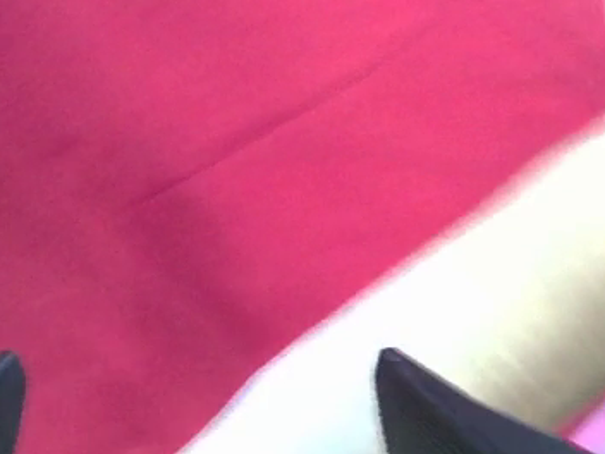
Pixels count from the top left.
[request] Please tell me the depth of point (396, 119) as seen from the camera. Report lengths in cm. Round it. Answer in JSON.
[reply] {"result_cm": 26}
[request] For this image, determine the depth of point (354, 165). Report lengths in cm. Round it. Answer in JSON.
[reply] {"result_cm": 25}
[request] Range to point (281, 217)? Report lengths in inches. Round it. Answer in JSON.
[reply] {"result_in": 9}
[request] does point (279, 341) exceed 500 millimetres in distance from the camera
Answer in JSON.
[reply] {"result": false}
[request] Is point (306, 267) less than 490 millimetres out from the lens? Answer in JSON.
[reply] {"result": true}
